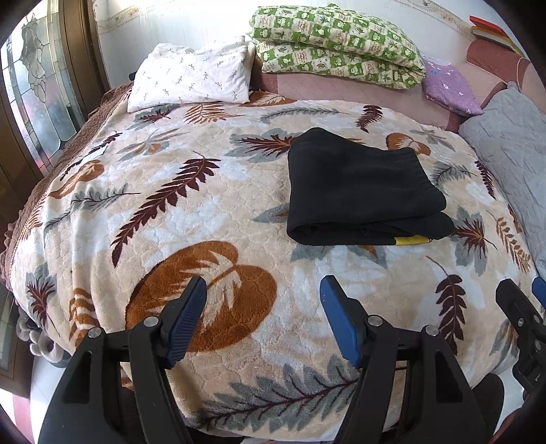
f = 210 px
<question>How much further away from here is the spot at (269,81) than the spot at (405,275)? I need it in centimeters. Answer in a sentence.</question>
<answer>The offset in depth of the spot at (269,81) relative to the spot at (405,275) is 34.6 centimetres.</answer>
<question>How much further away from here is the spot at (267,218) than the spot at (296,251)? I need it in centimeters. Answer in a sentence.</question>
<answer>The offset in depth of the spot at (267,218) relative to the spot at (296,251) is 3.2 centimetres.</answer>
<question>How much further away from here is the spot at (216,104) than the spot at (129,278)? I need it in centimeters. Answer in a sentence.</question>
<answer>The offset in depth of the spot at (216,104) relative to the spot at (129,278) is 31.4 centimetres.</answer>
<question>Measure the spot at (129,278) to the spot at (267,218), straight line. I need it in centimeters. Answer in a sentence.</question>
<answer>distance from the spot at (129,278) to the spot at (267,218) is roughly 16.6 centimetres</answer>
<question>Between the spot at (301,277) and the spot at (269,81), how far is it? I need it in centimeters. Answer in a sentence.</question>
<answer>In the real scene, the spot at (269,81) and the spot at (301,277) are separated by 59.0 centimetres, point to point.</answer>
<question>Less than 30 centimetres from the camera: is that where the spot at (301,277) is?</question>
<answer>Yes.</answer>
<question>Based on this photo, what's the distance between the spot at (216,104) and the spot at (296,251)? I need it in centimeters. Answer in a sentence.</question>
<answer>As the crow flies, the spot at (216,104) to the spot at (296,251) is 47.9 centimetres.</answer>
